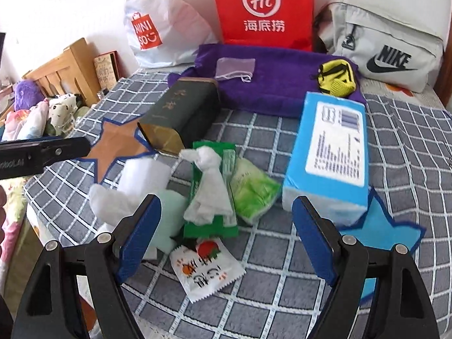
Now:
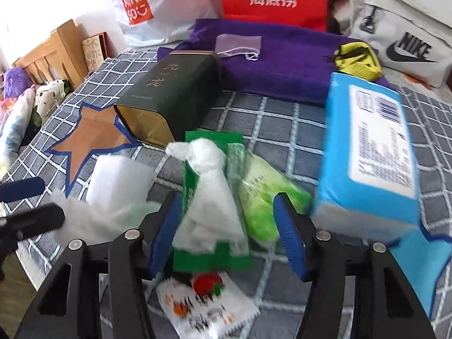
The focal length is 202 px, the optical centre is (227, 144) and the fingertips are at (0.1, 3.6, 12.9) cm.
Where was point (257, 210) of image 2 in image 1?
[243, 196]
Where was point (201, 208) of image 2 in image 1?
[204, 194]
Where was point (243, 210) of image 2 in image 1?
[233, 196]
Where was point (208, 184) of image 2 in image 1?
[209, 178]
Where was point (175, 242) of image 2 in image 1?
[186, 217]
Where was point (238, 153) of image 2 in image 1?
[230, 157]
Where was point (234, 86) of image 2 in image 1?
[231, 105]
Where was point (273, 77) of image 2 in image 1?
[262, 97]
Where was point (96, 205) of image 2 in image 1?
[130, 192]
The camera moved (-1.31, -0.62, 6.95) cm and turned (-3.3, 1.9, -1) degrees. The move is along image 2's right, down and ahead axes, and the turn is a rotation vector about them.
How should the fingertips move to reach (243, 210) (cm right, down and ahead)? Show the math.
Match in image 1: (233, 196)
Lens distortion: small
Without the rotation = (233, 196) rotated by (3.3, -1.9, 1) degrees = (225, 184)
Parallax in y = 184 − 210 = -26 px
Pixels from centre = 184 − 144 = 40 px
Depth = (focal length × move down − pixels from centre × move ahead) ÷ parallax = (202 × (-0.62) − 40 × 6.95) ÷ (-26) = (-125.24 − 278) ÷ (-26) = -403.24 ÷ (-26) = 15.5 cm
Right of the camera ≈ 1.3 cm
Down from the camera ≈ 5.3 cm
From the fingertips = (right, down, depth) − fingertips = (1.3, 5.3, 15.5) − (0.1, 3.6, 12.9) = (1.2, 1.7, 2.6) cm
Between the fingers? no
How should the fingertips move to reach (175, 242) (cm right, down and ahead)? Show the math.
Match in image 1: (186, 217)
Lens distortion: too large to triangulate
Depth ≈ 12.7 cm
Right of the camera ≈ -3.6 cm
Down from the camera ≈ 6.9 cm
From the fingertips = (right, down, depth) − fingertips = (-3.6, 6.9, 12.7) − (0.1, 3.6, 12.9) = (-3.7, 3.3, -0.2) cm
Between the fingers? no
